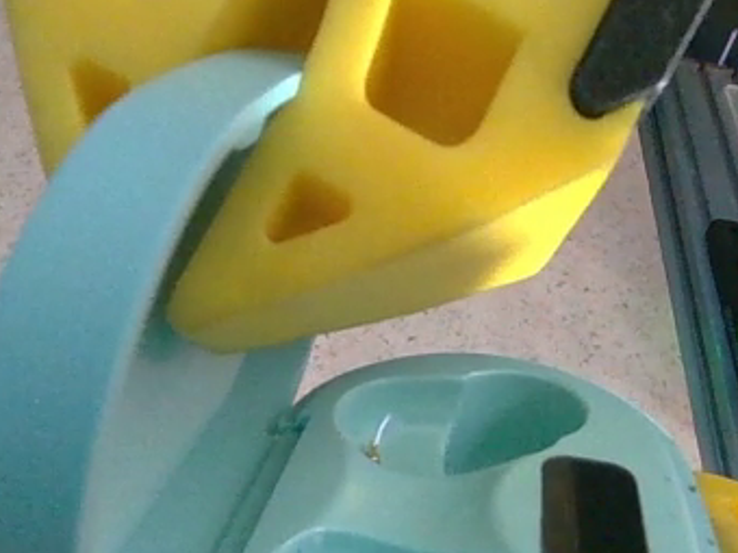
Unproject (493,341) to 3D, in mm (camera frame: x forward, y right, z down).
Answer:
(451, 67, 34)

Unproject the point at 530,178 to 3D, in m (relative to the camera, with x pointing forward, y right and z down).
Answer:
(0.058, 0.011, -0.007)

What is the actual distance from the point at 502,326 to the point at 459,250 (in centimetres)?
40.4

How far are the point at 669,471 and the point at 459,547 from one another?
0.84 inches

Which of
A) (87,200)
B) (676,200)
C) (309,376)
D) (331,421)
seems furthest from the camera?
(676,200)

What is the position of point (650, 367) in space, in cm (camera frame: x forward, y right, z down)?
(45.3, 15.2, 4.9)

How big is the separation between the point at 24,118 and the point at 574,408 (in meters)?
0.51

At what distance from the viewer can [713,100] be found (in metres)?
0.65

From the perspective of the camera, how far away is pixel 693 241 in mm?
529

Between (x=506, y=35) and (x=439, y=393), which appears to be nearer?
(x=506, y=35)

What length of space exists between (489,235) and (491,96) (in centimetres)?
1.1

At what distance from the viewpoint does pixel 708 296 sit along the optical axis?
496 millimetres

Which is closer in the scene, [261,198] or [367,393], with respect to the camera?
[261,198]

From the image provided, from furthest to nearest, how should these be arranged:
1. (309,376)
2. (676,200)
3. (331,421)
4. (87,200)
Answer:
(676,200), (309,376), (331,421), (87,200)

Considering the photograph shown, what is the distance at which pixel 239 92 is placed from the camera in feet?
0.19

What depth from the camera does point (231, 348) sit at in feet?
0.22

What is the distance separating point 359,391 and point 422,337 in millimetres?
363

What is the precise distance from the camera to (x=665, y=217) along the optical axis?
1.778ft

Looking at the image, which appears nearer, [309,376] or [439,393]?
[439,393]

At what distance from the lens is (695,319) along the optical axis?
0.48m

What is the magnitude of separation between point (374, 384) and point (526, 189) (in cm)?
3.4

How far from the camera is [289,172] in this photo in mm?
61

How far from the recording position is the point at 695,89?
2.136 ft
